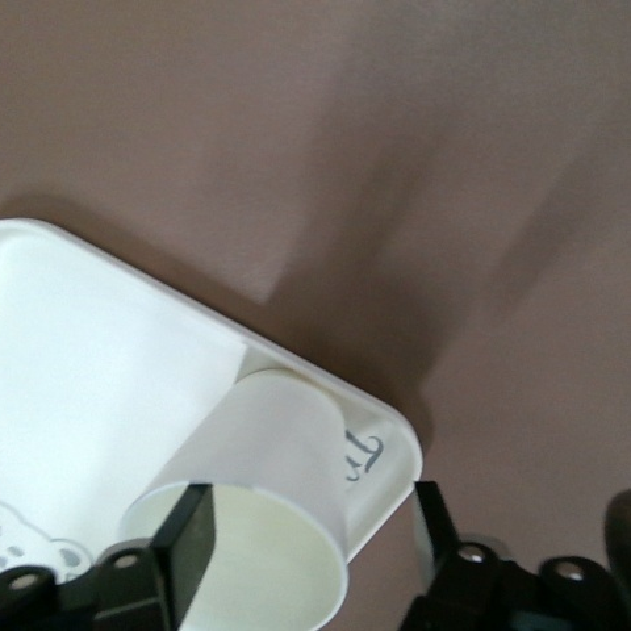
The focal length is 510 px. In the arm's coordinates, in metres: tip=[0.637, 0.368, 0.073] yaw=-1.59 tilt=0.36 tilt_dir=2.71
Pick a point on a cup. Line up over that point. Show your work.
Cup: pixel (268, 447)
Going straight down, the gripper lands at: (313, 500)
Error right in the image ~ -0.016 m
Error up in the image ~ 0.011 m
Image right, in the arm's axes = (cos(yaw), sin(yaw)) = (cos(-1.59), sin(-1.59)) = (-0.019, -1.000)
Image up, in the arm's axes = (-sin(yaw), cos(yaw)) = (1.000, -0.019)
Move = error right * image right + error up * image up = -0.016 * (-0.019, -1.000) + 0.011 * (1.000, -0.019) = (0.011, 0.016) m
New position = tip + move = (0.637, 0.368) + (0.011, 0.016) = (0.648, 0.384) m
Distance to move = sqrt(0.011**2 + 0.016**2) = 0.019 m
Lined up before moving (within 0.02 m)? 0.019 < 0.02, so yes
